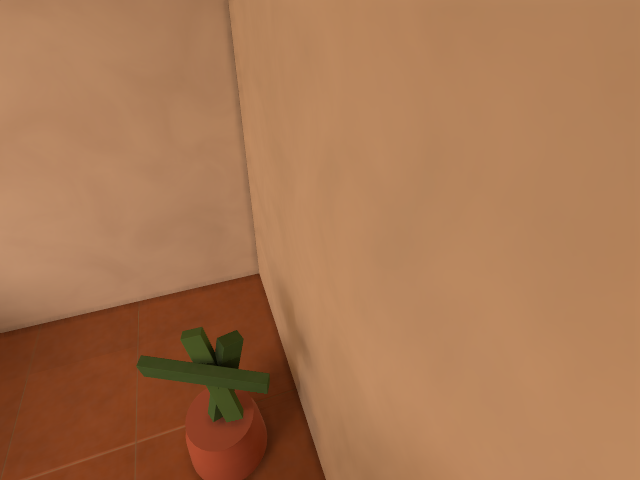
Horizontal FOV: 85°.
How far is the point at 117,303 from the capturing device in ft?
7.394

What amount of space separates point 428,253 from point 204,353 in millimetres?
1003

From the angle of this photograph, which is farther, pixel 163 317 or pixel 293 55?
pixel 163 317

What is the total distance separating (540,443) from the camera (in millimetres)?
335

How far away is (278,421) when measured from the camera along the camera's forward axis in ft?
5.808

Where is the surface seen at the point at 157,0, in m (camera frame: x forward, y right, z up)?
(1.373, -0.635, 0.936)

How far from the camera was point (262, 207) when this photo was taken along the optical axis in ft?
5.663

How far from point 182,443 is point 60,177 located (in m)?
1.390

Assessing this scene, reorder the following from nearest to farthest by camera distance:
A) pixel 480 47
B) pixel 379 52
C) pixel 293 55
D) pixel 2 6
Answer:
pixel 480 47 → pixel 379 52 → pixel 293 55 → pixel 2 6

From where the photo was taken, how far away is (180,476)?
62.16 inches

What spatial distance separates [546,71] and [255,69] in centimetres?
113.9

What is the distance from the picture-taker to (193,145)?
70.12 inches

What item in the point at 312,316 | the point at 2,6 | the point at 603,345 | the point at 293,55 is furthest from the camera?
the point at 2,6

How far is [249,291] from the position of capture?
94.43 inches

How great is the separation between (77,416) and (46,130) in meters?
1.376

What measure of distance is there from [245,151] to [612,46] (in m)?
1.816

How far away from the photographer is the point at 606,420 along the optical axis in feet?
0.877

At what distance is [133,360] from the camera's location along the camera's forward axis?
1.990m

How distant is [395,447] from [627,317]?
58.2 cm

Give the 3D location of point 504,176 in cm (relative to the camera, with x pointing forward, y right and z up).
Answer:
(31.1, 16.3, 5.6)

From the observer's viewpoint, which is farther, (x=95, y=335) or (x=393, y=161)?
(x=95, y=335)

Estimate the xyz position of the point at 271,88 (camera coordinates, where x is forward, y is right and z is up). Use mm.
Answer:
(1056, -146, 456)
